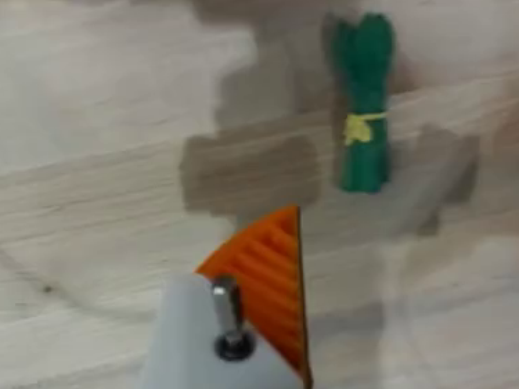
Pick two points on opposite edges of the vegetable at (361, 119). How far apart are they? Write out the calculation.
True span ≈ 9.7 cm
Edge pixels: (361, 15), (361, 191)
Span in the image = 191 - 15 = 176 px
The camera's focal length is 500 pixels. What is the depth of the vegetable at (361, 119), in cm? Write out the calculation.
Depth = focal length * true span / span in the image = 500 * 9.7 / 176 = 27.6 cm
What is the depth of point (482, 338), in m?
0.35
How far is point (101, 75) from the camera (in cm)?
28.5
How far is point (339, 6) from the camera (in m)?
0.29
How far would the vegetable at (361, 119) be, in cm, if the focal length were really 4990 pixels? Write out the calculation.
Depth = focal length * true span / span in the image = 4990 * 9.7 / 176 = 275.0 cm
